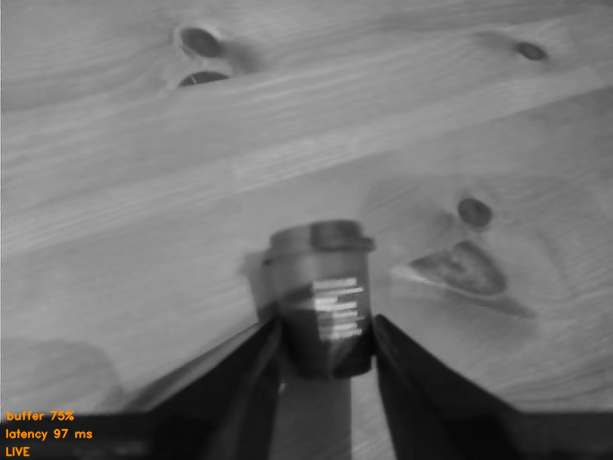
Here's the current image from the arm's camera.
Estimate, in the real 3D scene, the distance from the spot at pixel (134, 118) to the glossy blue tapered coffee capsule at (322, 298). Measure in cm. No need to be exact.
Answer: Straight line: 10 centimetres.
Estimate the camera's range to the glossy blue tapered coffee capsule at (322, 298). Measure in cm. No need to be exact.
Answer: Depth: 12 centimetres.
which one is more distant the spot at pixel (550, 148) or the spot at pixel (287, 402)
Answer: The spot at pixel (550, 148) is the farther one.
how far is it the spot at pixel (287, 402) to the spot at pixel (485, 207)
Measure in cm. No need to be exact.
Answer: Straight line: 11 centimetres.
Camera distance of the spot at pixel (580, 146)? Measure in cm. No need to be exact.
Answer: 21 centimetres, roughly.
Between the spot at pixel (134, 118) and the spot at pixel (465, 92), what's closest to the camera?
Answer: Closer: the spot at pixel (134, 118)
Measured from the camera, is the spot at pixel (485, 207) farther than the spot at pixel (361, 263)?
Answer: Yes
